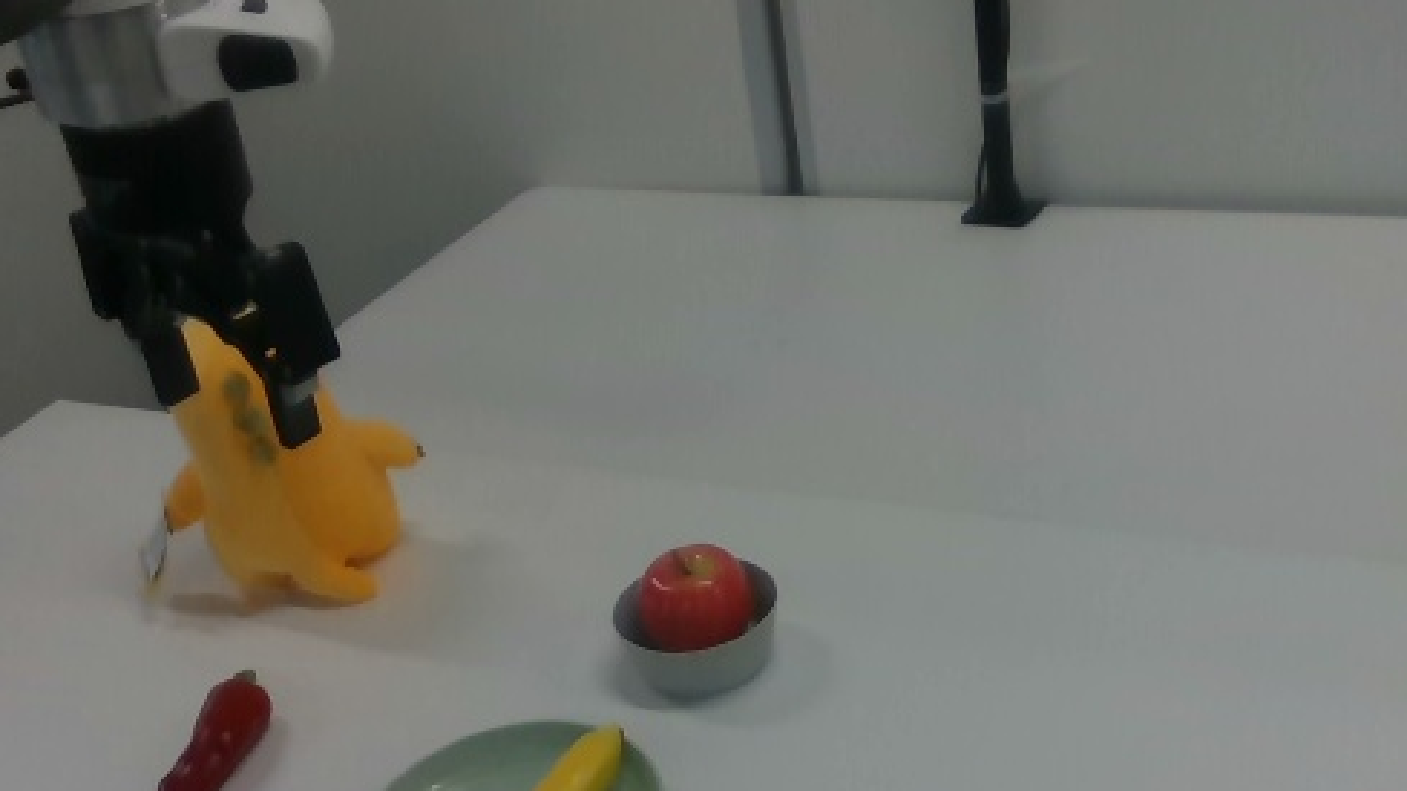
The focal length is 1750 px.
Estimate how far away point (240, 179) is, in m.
0.804
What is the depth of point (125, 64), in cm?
73.8
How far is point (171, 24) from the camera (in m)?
0.738
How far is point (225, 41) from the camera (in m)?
0.749
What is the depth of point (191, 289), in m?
0.812
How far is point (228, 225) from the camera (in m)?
0.800
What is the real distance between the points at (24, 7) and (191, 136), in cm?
11.5
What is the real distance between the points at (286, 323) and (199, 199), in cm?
6.6
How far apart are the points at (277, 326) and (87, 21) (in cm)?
15.0
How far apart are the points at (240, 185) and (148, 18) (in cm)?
9.1
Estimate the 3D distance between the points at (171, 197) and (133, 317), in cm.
11.1
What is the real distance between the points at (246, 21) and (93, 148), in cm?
8.9
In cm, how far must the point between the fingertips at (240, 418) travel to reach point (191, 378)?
4.5
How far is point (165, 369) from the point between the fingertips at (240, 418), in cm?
4.8
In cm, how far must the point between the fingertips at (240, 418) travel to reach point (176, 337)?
5.5
